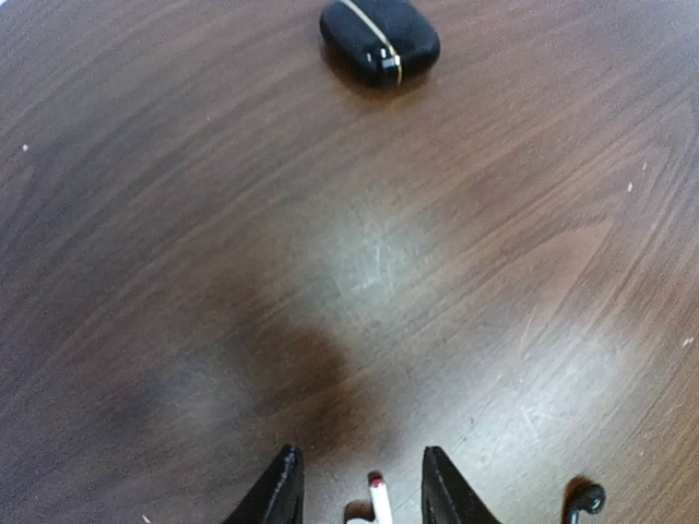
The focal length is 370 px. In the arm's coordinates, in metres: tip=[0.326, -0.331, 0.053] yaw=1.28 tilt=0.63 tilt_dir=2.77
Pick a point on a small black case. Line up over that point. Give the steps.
Small black case: at (389, 43)
Where the gripper would land: (357, 433)
Error right in the picture ≈ 0.011 m
Error up in the picture ≈ 0.151 m
Picture right, in the arm's axes = (cos(yaw), sin(yaw)) = (cos(1.28), sin(1.28)) = (0.287, 0.958)
Picture up, in the arm's axes = (-sin(yaw), cos(yaw)) = (-0.958, 0.287)
Move = error right × picture right + error up × picture up = 0.011 × (0.287, 0.958) + 0.151 × (-0.958, 0.287) = (-0.142, 0.054) m
Goal = tip + move = (0.326, -0.331) + (-0.142, 0.054) = (0.184, -0.277) m
Length of the move = √((-0.142)² + 0.054²) = 0.152 m
Lined up already (within 0.02 m)? 0.152 ≥ 0.02, so no
